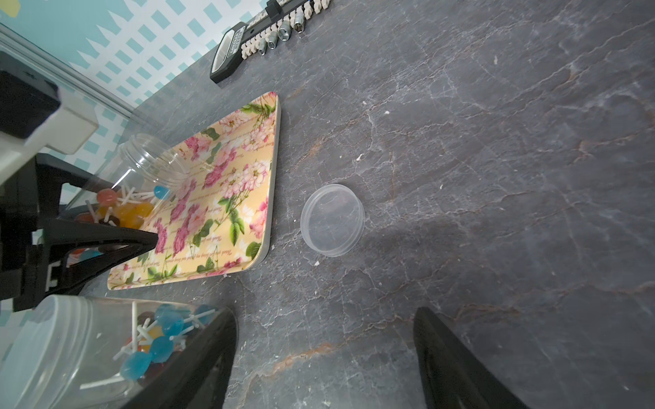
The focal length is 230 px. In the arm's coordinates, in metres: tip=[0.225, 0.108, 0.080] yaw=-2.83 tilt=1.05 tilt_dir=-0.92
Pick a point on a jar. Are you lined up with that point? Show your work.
Jar: pixel (148, 166)
Where the gripper would land, going straight down: (379, 330)
Offset right in the picture: about -0.171 m
Offset up in the picture: about 0.123 m
Picture right, in the arm's axes = (cos(yaw), sin(yaw)) = (cos(-2.83), sin(-2.83)) = (-0.952, -0.307)
Picture up, in the arm's axes = (-sin(yaw), cos(yaw)) = (0.307, -0.952)
Move = offset right * picture right + offset up * picture up = -0.171 * (-0.952, -0.307) + 0.123 * (0.307, -0.952) = (0.201, -0.065) m
New position = tip + move = (0.225, 0.108) + (0.201, -0.065) = (0.426, 0.043) m
Length of the move = sqrt(0.201^2 + (-0.065)^2) = 0.211 m
Lined up (within 0.02 m)? 0.211 >= 0.02, so no
